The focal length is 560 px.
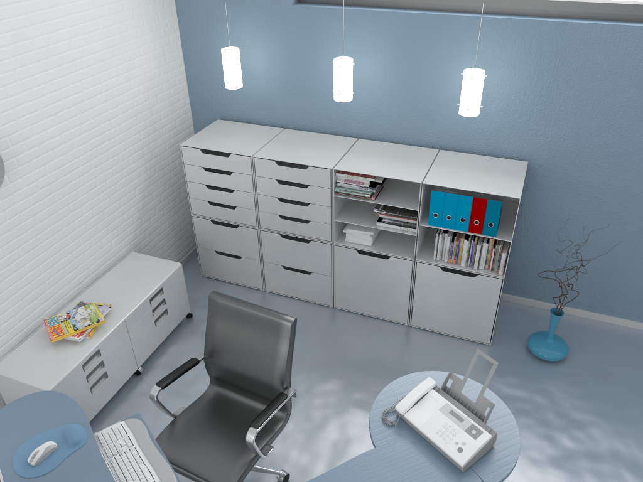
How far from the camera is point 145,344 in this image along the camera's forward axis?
3629mm

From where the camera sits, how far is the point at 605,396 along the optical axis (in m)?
3.42

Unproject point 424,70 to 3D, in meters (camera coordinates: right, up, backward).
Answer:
(0.66, 1.09, -3.56)

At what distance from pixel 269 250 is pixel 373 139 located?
3.62ft

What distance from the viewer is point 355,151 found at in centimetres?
376

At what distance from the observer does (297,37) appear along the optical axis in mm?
3766

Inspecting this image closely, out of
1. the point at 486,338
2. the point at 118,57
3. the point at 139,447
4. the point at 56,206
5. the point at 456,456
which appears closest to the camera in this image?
the point at 456,456

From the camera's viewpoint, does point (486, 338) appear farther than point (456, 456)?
Yes

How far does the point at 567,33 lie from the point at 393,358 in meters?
2.24

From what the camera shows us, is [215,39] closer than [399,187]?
No

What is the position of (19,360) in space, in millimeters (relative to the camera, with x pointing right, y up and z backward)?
(-1673, -662, -3081)

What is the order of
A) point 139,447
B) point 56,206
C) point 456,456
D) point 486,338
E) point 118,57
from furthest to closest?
1. point 486,338
2. point 118,57
3. point 56,206
4. point 139,447
5. point 456,456

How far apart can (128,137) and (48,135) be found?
68 centimetres

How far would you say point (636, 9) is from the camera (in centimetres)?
305

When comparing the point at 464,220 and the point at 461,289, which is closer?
the point at 464,220

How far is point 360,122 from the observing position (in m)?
3.91

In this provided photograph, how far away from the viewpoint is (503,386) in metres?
3.50

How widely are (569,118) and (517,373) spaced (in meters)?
1.63

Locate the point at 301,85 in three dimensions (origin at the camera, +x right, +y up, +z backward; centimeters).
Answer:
(-14, 110, -394)

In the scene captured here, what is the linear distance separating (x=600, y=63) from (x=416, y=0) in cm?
115

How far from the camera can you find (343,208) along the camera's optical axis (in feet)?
12.7

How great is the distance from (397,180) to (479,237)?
0.68 m

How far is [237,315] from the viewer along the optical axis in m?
2.74
